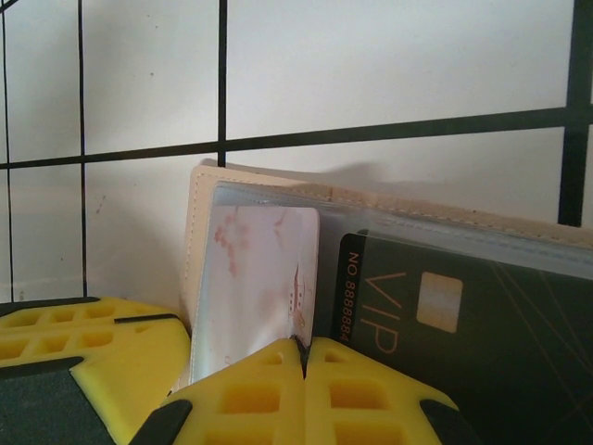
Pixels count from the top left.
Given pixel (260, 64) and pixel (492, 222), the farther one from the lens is pixel (260, 64).
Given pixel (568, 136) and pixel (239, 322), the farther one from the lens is pixel (239, 322).
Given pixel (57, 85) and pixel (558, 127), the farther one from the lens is pixel (57, 85).
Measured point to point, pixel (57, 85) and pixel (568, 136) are 23.0 cm apart.
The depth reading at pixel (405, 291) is 8.1 cm.
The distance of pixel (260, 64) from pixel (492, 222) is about 8.3 cm.
